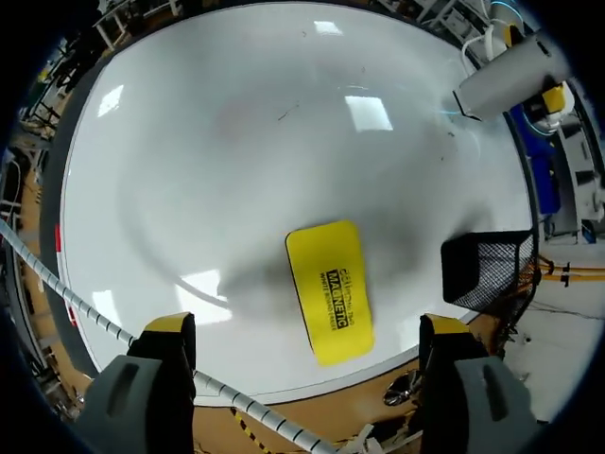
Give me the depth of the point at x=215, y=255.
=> 14.7cm
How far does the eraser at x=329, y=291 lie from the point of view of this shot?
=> 13.2cm
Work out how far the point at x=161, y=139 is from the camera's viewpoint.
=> 14.1cm
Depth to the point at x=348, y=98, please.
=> 17.1cm
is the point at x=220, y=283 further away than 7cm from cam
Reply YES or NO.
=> YES
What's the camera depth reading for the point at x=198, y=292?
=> 14.3cm
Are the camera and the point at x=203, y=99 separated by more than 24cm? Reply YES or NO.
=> NO
